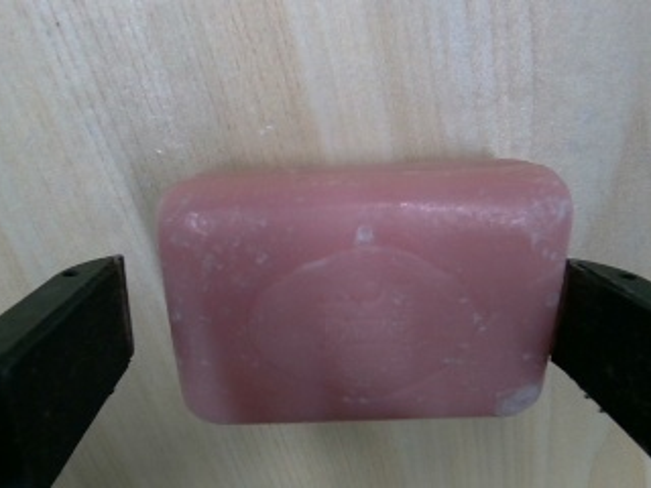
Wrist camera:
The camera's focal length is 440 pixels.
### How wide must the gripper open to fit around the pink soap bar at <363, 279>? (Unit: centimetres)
~4.5 cm.

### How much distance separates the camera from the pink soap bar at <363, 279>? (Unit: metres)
~0.071 m.

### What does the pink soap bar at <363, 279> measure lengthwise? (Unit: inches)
~2.6 in.

